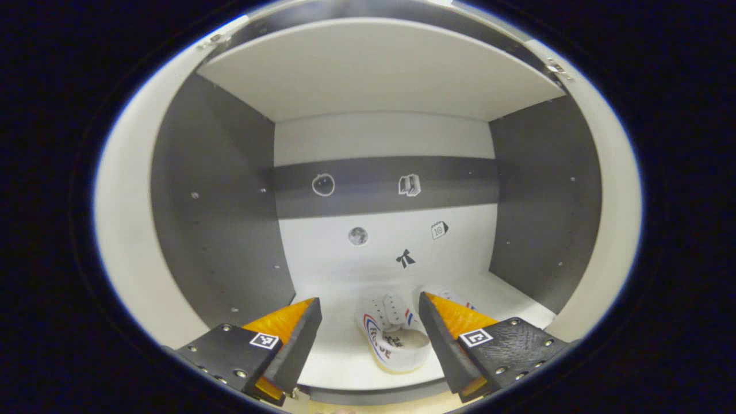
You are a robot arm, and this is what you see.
- depth of the spot at pixel column 320, row 197
- 30.3 cm
- depth of the spot at pixel column 374, row 134
- 29.9 cm
- depth of the spot at pixel column 435, row 164
- 31.1 cm
- depth of the spot at pixel column 366, row 172
- 30.4 cm
- depth of the spot at pixel column 397, row 159
- 30.4 cm
- depth of the spot at pixel column 332, row 246
- 31.8 cm
